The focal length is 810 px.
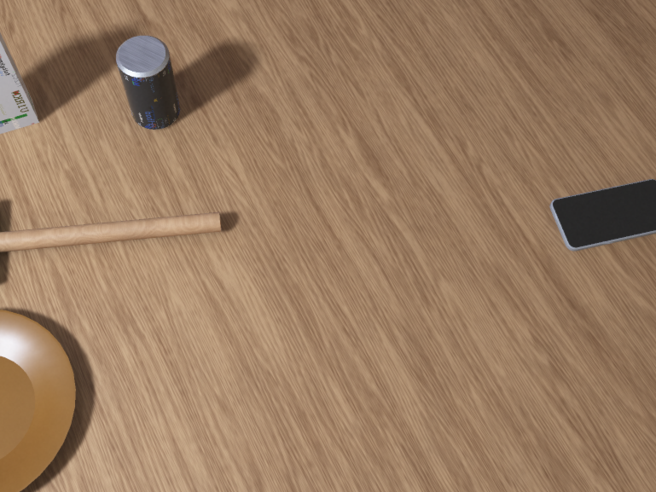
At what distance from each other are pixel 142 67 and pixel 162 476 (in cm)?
48.7

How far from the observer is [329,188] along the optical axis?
1.072 metres

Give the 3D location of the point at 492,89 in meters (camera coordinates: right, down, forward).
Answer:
(0.235, -0.223, 1.155)

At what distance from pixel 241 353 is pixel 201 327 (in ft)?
0.196

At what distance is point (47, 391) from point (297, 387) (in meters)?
0.287

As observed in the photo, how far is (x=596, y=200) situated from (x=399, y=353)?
0.344 m

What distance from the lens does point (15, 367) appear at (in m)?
0.943

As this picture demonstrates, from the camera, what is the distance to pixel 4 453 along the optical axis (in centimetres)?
90.0

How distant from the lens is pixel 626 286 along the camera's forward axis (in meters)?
1.029

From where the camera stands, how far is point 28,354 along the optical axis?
94.5 centimetres

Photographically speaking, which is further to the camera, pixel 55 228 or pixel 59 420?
pixel 55 228

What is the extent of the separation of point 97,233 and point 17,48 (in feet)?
1.124

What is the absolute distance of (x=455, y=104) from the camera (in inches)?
44.92

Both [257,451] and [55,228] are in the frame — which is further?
[55,228]

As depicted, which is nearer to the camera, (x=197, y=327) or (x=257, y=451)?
(x=257, y=451)

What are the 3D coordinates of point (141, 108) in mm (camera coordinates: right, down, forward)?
(-244, -179, 1054)

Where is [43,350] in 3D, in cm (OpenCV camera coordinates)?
(-33.1, 12.2, 94.2)

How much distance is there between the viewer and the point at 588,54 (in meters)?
1.191

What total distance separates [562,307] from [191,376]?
0.465m

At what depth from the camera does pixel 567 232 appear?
3.444 ft

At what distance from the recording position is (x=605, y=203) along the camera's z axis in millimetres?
1071
